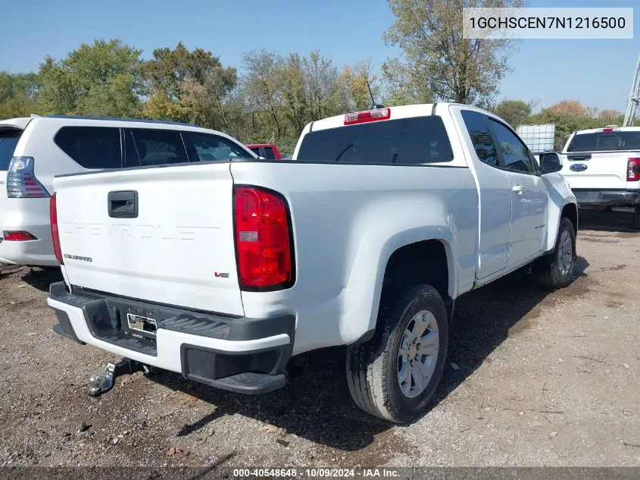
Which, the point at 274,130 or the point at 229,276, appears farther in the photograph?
the point at 274,130

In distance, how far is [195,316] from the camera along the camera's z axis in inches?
90.7

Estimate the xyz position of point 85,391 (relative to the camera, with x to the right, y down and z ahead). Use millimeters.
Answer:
(-1672, 1079, 3453)

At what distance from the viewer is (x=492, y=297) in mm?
5445

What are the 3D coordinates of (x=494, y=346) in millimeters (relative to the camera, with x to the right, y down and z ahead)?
(1449, 884, 4016)

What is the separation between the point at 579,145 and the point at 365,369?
9976 mm

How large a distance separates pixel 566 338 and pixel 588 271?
275cm

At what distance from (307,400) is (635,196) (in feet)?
27.3

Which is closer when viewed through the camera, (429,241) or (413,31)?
(429,241)

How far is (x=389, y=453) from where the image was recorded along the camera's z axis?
2.63 metres

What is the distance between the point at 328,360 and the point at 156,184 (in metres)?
2.09

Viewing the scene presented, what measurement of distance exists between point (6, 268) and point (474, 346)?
669 cm

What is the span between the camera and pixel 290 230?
6.87 ft

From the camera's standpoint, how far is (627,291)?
216 inches

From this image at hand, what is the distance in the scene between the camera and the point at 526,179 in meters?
4.45

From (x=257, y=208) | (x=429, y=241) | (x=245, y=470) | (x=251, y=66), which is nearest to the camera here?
(x=257, y=208)

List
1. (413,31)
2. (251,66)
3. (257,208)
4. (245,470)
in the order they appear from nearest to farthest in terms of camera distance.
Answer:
(257,208) < (245,470) < (413,31) < (251,66)

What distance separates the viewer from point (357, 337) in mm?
2404

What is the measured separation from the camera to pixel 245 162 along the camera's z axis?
204cm

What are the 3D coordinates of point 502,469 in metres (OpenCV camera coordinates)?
(0.93, 1.17, 2.46)

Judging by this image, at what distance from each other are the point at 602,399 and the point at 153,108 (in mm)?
32988

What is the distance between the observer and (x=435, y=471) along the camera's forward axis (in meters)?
2.47
